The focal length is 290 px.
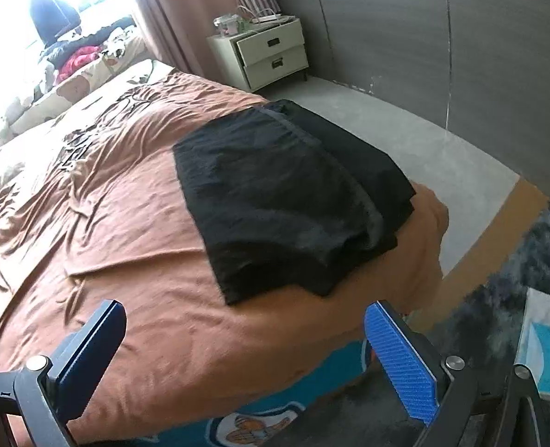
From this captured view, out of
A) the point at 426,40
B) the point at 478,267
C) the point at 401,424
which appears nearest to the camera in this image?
the point at 401,424

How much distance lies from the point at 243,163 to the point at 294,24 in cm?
154.0

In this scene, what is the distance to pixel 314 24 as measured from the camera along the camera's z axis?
4.929 feet

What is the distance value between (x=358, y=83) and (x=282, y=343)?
169.4 cm

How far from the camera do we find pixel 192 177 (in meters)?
0.43

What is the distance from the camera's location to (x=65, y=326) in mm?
341

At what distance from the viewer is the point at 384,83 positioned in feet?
4.63

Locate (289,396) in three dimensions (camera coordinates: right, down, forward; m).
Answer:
(0.025, 0.238, 0.353)

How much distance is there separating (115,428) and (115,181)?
49.4 cm

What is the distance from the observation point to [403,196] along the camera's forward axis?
1.143 feet

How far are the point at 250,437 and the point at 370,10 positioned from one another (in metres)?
1.68

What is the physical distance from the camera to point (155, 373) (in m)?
0.28

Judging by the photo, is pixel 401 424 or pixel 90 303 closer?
pixel 90 303

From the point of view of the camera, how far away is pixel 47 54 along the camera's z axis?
1.24m

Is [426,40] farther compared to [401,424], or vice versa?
[426,40]

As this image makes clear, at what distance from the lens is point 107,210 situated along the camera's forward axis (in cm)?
50.2

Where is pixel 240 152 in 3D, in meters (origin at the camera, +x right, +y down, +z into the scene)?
(-0.051, -0.110, 0.438)

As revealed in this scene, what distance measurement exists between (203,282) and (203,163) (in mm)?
195

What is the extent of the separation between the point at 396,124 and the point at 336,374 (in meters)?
1.26

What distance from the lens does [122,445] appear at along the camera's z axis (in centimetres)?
27.5

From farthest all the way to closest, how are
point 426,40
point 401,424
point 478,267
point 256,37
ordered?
point 256,37, point 426,40, point 478,267, point 401,424

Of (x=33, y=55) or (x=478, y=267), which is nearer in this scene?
(x=478, y=267)

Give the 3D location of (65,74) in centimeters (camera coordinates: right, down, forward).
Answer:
(-134.8, -99.1, 135.8)
